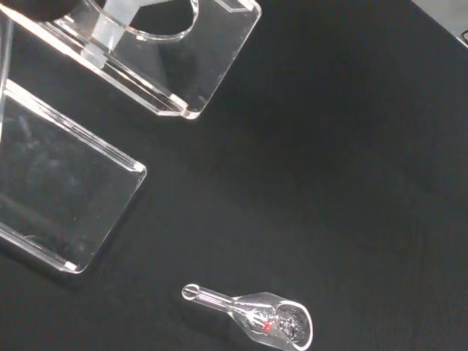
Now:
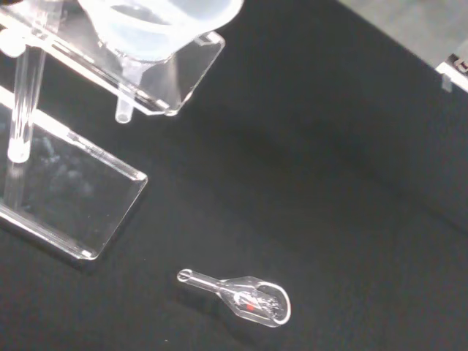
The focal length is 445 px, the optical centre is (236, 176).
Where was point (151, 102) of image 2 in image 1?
[162, 97]
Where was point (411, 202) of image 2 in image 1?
[442, 197]
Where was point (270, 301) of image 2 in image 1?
[288, 320]
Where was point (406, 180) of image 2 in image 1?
[437, 170]
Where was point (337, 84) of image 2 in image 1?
[364, 57]
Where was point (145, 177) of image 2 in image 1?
[143, 168]
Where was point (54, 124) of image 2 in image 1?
[33, 100]
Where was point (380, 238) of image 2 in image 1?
[409, 239]
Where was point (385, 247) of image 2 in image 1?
[414, 250]
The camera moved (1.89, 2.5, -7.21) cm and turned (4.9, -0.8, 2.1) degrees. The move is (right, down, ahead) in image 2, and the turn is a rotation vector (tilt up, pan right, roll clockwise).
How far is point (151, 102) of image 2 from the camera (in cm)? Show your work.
In image 1: (162, 97)
Lens distortion: small
With the camera's turn undone = (162, 97) rotated by (-4.9, 0.8, -2.1) degrees = (167, 138)
Disparity in y = 138 − 102 = 36 px
Pixels from centre = 138 − 176 = -38 px
Depth = (focal length × move down − pixels from centre × move ahead) / disparity = (445 × 2.5 − (-38) × (-7.21)) / 36 = (1112.5 − 273.98) / 36 = 838.52 / 36 = 23.3 cm
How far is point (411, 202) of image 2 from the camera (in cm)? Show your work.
In image 1: (442, 197)
Lens distortion: small
With the camera's turn undone = (442, 197) rotated by (-4.9, 0.8, -2.1) degrees = (452, 228)
Disparity in x = 452 − 411 = 41 px
Pixels from centre = 452 − 236 = 216 px
Depth = (focal length × move right − pixels from centre × move ahead) / disparity = (445 × 1.89 − 216 × (-7.21)) / 41 = (841.05 − (-1557.36)) / 41 = 2398.41 / 41 = 58.5 cm
